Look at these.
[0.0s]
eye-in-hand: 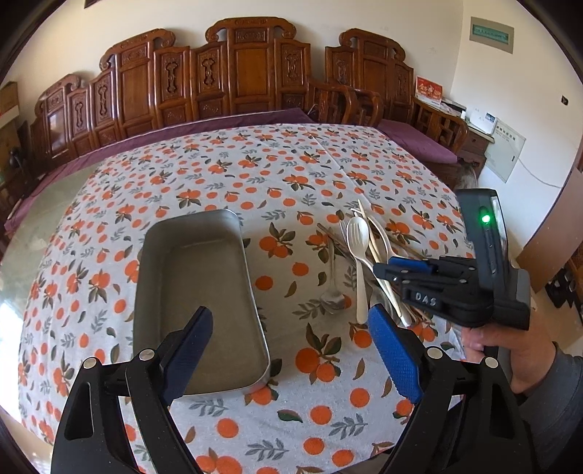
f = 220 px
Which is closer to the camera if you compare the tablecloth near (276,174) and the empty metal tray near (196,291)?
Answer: empty metal tray
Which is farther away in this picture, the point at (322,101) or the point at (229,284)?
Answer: point at (322,101)
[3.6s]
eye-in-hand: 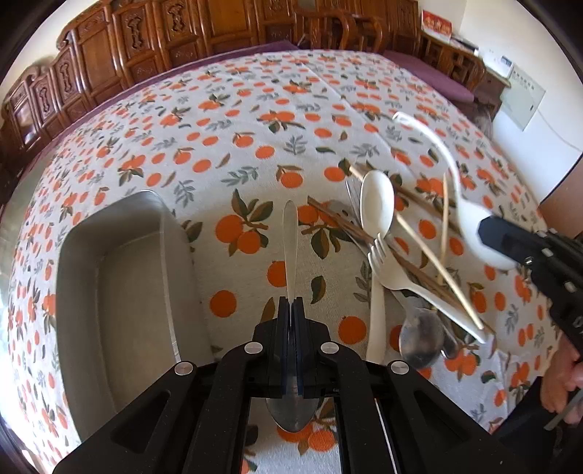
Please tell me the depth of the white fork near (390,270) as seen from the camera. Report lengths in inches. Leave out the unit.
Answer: 6.2
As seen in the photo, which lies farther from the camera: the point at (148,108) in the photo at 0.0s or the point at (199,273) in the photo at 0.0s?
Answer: point at (148,108) in the photo at 0.0s
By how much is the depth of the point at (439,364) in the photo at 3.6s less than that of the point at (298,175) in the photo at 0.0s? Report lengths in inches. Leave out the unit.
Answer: 11.8
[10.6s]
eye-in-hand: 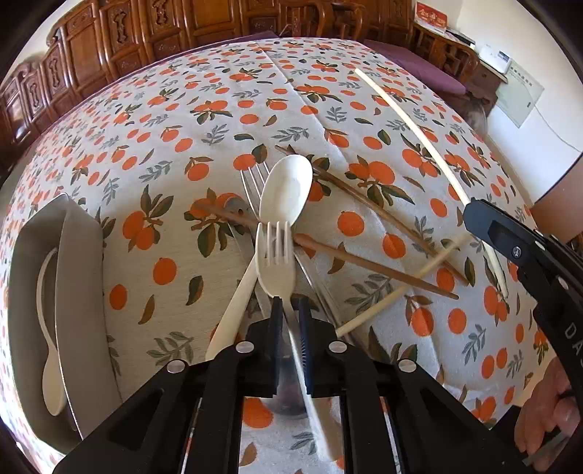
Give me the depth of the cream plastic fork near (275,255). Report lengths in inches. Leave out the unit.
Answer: 5.6
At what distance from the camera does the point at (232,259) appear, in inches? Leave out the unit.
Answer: 5.9
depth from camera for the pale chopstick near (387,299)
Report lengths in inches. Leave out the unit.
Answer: 5.5
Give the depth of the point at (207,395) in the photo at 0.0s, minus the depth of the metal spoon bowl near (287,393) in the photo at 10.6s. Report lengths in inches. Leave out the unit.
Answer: 0.8
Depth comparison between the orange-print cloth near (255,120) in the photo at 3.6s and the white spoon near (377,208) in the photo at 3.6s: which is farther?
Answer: orange-print cloth
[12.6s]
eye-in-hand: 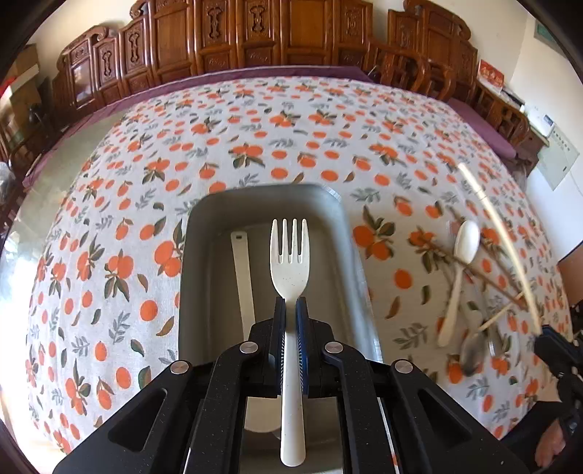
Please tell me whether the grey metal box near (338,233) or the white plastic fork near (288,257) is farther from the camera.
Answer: grey metal box
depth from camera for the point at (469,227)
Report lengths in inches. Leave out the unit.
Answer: 8.1
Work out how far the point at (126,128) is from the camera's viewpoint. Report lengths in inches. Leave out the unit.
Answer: 14.1
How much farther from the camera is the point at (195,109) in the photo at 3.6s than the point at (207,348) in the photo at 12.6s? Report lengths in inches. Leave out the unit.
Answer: 4.7
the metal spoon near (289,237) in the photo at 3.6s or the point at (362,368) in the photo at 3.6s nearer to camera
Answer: point at (362,368) in the photo at 3.6s
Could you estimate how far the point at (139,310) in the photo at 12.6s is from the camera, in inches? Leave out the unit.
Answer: 6.8
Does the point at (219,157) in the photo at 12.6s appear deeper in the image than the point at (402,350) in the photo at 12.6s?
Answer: yes
